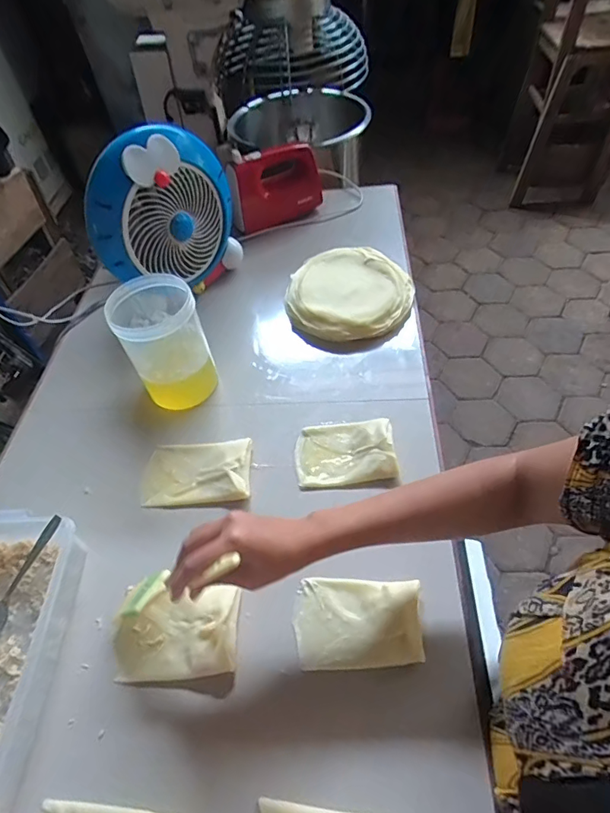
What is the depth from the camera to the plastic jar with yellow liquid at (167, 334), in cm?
65.9
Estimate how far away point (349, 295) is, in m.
0.752
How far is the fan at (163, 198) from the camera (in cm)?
75.6
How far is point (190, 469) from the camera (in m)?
0.603
